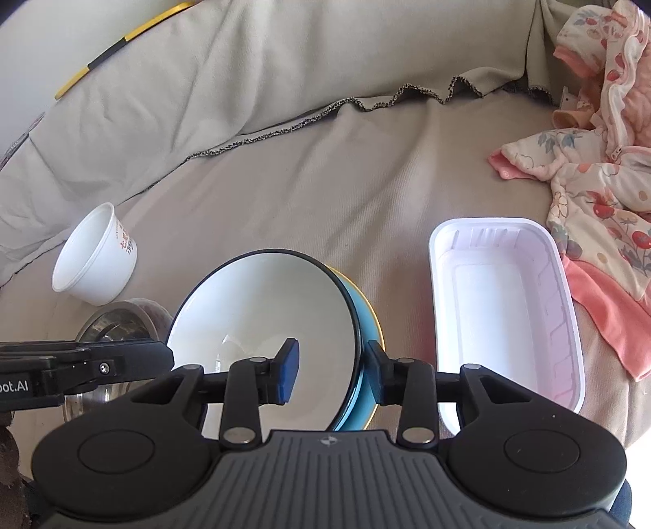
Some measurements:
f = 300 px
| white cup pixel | x=96, y=256 |
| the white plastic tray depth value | 225 millimeters. |
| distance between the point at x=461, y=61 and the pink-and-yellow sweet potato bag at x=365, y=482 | Pink-and-yellow sweet potato bag not visible. |
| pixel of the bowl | x=261, y=309 |
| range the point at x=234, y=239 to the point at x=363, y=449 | 315 millimeters. |
